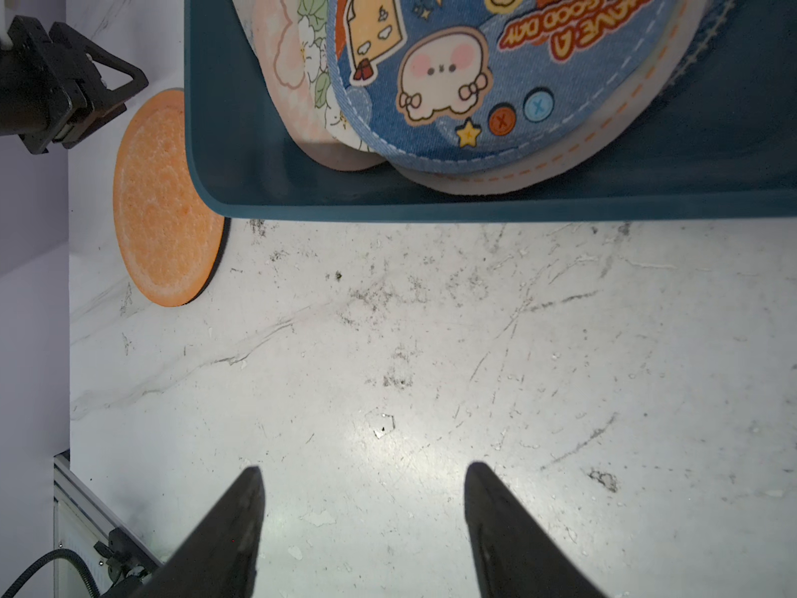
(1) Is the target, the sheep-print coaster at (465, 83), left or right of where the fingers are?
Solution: right
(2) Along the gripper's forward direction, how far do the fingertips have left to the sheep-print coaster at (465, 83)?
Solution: 14.2 centimeters
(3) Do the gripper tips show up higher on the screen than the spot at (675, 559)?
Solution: yes
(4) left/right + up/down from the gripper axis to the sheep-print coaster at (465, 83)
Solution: right 5.3 centimeters; up 10.1 centimeters
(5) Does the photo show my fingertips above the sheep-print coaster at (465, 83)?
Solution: no
